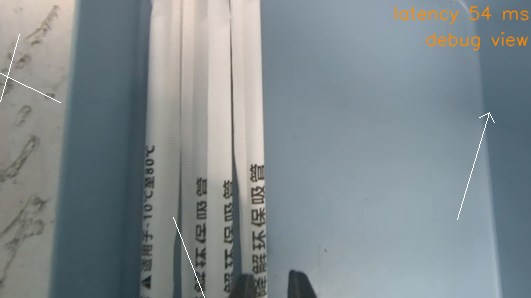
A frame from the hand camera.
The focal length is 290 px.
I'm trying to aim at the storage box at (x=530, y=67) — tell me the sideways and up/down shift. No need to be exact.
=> right by 12 cm; up by 4 cm
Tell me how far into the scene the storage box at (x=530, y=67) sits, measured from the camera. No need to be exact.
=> about 13 cm
